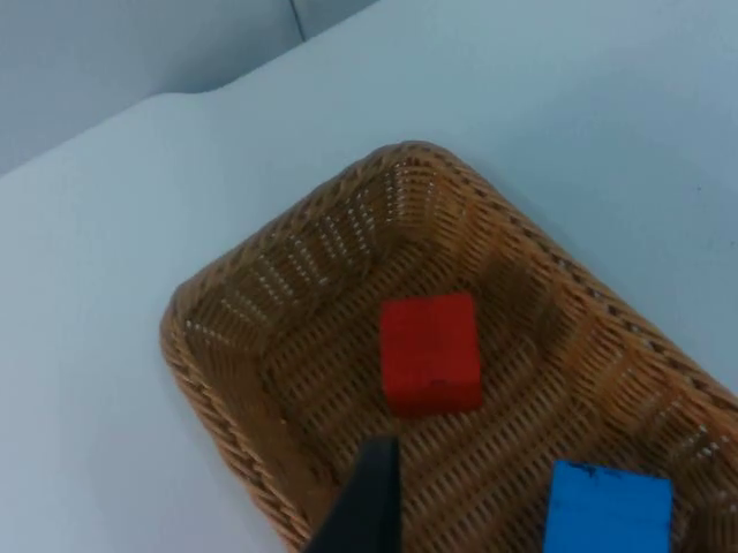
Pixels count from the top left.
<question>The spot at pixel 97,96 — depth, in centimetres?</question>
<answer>53.1</answer>
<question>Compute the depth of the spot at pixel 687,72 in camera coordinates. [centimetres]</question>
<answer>48.6</answer>
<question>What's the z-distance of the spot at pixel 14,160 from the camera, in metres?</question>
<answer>0.534</answer>
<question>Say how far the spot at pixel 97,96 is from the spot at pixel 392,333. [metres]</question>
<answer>0.322</answer>
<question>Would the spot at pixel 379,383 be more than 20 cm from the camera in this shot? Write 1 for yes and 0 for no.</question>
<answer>1</answer>
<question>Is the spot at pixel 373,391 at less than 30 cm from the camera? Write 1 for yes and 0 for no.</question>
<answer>0</answer>
